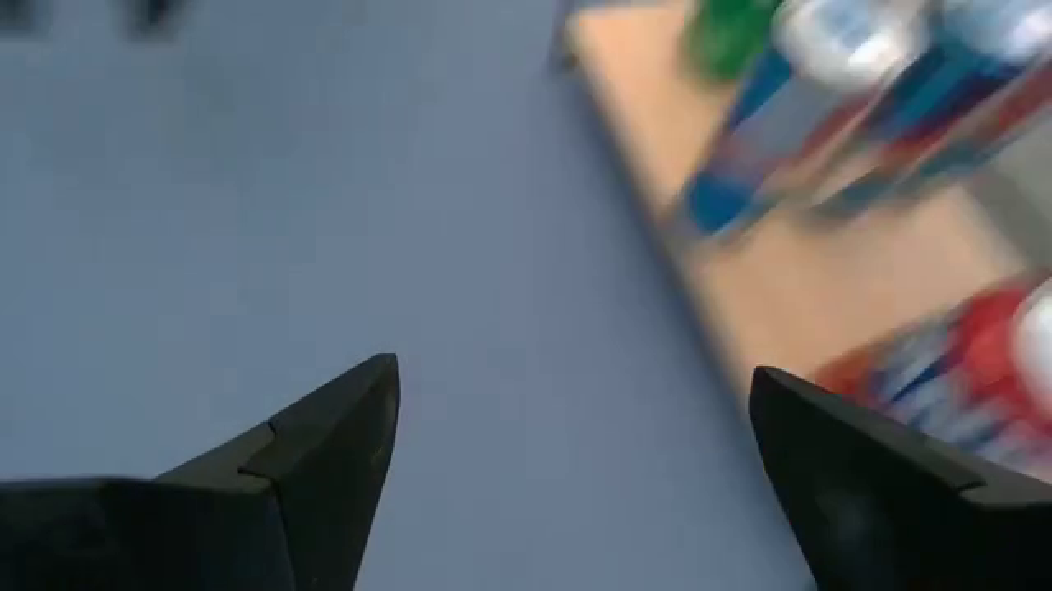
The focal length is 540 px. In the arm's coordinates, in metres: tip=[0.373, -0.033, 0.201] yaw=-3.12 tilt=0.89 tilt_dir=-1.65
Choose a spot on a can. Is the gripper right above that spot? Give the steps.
Can: at (845, 46)
Going straight down, the gripper lands at: (509, 518)
Error right in the image ≈ 0.112 m
Error up in the image ≈ 0.148 m
Image right, in the arm's axes = (cos(yaw), sin(yaw)) = (cos(-3.12), sin(-3.12)) = (-1.000, -0.022)
Image up, in the arm's axes = (-sin(yaw), cos(yaw)) = (0.022, -1.000)
Move = error right × image right + error up × image up = 0.112 × (-1.000, -0.022) + 0.148 × (0.022, -1.000) = (-0.109, -0.150) m
Target = tip + move = (0.373, -0.033) + (-0.109, -0.150) = (0.264, -0.183) m
Length of the move = √((-0.109)² + (-0.150)²) = 0.185 m
Lined up (within 0.02 m)? 0.185 ≥ 0.02, so no
